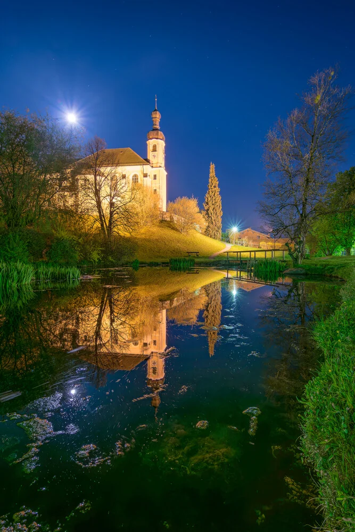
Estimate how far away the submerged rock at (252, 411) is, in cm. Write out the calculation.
Endpoints: (244, 410), (259, 414)
Physical size ~ 19.1 cm
Size in the image = sqrt((259 - 244)**2 + (414 - 410)**2) = 16 px
Focal length ~ 260 px
Depth = focal length * physical size / size in the image = 260 * 19.1 / 16 = 310.4 cm
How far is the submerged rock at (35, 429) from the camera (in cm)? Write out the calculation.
Endpoints: (22, 421), (41, 442)
Physical size ~ 29.1 cm
Size in the image = sqrt((41 - 22)**2 + (442 - 421)**2) = 28 px
Depth = focal length * physical size / size in the image = 260 * 29.1 / 28 = 270.2 cm
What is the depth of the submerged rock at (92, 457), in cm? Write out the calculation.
Endpoints: (75, 458), (110, 458)
Physical size ~ 31.2 cm
Size in the image = 110 - 75 = 35 px
Depth = focal length * physical size / size in the image = 260 * 31.2 / 35 = 231.8 cm
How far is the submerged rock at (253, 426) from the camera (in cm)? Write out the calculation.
Endpoints: (254, 416), (251, 436)
Physical size ~ 21.8 cm
Size in the image = sqrt((254 - 251)**2 + (436 - 416)**2) = 20 px
Depth = focal length * physical size / size in the image = 260 * 21.8 / 20 = 283.4 cm
